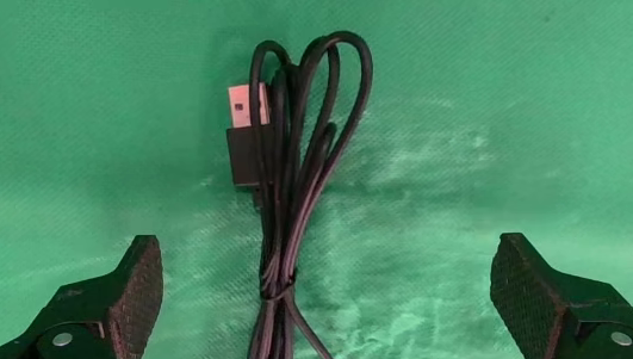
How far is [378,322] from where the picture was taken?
182mm

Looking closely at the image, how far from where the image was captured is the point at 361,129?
0.551 ft

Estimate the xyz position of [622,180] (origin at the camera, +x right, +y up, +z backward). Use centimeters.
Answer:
(10.8, -0.1, -18.7)

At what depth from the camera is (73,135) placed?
154mm

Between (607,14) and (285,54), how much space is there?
0.11 m

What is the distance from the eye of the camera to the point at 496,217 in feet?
0.60

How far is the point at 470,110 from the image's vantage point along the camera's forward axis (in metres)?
0.17

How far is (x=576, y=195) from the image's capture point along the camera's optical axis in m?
0.18

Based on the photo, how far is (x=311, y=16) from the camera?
0.16 m

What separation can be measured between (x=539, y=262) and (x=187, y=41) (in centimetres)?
11.4

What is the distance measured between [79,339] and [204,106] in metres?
0.08

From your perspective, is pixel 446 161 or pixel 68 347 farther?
pixel 446 161

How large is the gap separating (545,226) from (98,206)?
15.1 cm

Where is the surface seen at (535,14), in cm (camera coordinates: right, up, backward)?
(6.9, 5.1, -17.1)

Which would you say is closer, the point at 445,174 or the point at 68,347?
the point at 68,347

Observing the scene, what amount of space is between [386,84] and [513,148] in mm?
49

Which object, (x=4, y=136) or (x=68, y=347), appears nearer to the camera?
(x=68, y=347)

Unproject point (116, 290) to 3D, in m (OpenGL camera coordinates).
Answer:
(-0.045, -0.025, -0.113)

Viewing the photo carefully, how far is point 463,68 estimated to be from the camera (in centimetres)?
17.0

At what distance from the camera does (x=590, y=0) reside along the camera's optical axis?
0.17 meters
